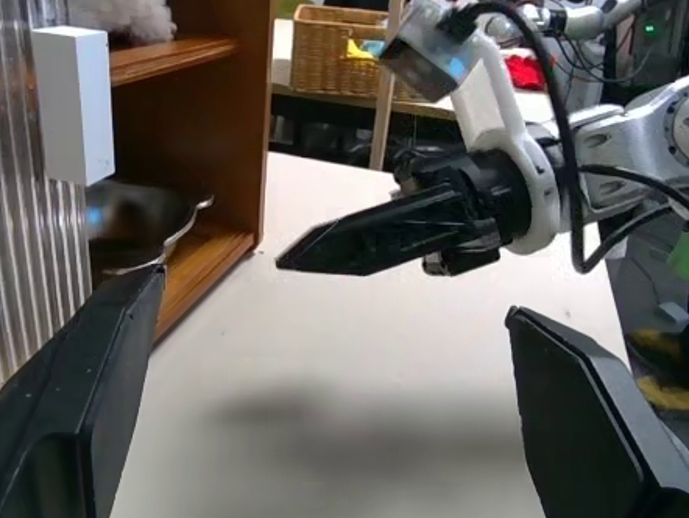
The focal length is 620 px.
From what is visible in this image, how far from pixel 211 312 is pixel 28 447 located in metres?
0.353

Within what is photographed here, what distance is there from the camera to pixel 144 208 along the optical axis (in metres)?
0.451

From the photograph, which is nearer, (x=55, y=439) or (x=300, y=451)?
(x=55, y=439)

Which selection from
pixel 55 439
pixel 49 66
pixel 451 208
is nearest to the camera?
pixel 55 439

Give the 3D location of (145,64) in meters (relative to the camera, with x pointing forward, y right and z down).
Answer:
(0.301, -0.099, -0.097)

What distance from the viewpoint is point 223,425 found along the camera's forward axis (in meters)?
0.321

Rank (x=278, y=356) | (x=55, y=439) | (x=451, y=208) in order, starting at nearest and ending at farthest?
(x=55, y=439), (x=451, y=208), (x=278, y=356)

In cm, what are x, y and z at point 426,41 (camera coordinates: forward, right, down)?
(28.7, 3.7, -10.0)

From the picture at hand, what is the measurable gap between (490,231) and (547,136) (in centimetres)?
6.1

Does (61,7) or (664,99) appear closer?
(61,7)

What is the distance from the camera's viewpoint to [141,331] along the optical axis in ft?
0.302

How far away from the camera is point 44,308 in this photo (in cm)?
22.6

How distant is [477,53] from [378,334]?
0.625 ft

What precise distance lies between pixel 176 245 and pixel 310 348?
137mm

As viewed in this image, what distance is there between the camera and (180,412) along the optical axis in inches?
12.80

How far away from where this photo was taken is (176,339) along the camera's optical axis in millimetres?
381

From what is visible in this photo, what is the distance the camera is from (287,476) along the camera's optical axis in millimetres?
295

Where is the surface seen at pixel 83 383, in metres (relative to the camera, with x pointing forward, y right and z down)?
(0.071, -0.031, 0.015)

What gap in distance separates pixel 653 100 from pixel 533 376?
0.266 meters

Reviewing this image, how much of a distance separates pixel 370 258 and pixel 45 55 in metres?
0.153

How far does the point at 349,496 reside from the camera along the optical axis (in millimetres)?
289

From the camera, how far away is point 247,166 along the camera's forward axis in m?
0.461

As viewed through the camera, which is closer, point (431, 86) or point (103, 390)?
point (103, 390)
